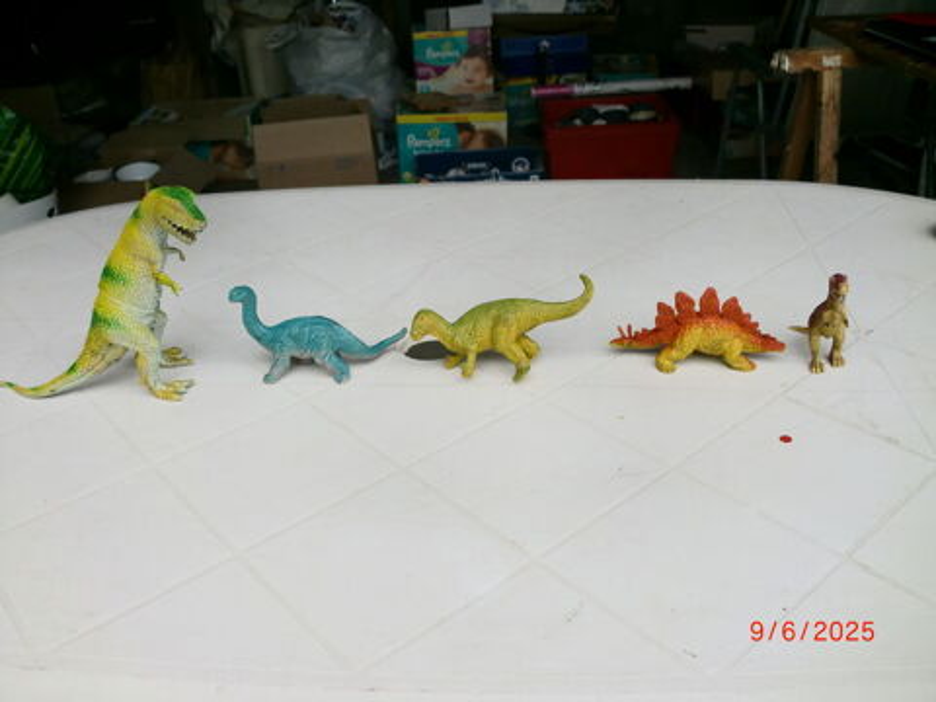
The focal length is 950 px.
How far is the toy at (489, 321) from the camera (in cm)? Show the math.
Edge pixels: (408, 336), (593, 297)
Actual size ≈ 17.7 cm
Apparent size = sqrt((593 - 408)^2 + (336 - 297)^2) = 189 px
Depth = focal length * actual size / apparent size = 950 * 17.7 / 189 = 89.0 cm
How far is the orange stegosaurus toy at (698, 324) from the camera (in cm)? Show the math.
Edge pixels: (611, 345), (783, 343)
Actual size ≈ 16.0 cm
Apparent size = sqrt((783 - 611)^2 + (345 - 343)^2) = 172 px
Depth = focal length * actual size / apparent size = 950 * 16.0 / 172 = 88.4 cm
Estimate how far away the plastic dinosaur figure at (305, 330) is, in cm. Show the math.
Edge pixels: (227, 292), (401, 340)
Actual size ≈ 17.1 cm
Apparent size = sqrt((401 - 227)^2 + (340 - 292)^2) = 180 px
Depth = focal length * actual size / apparent size = 950 * 17.1 / 180 = 90.3 cm
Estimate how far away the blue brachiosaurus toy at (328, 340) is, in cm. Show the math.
Edge pixels: (227, 293), (400, 340)
Actual size ≈ 17.0 cm
Apparent size = sqrt((400 - 227)^2 + (340 - 293)^2) = 179 px
Depth = focal length * actual size / apparent size = 950 * 17.0 / 179 = 90.2 cm
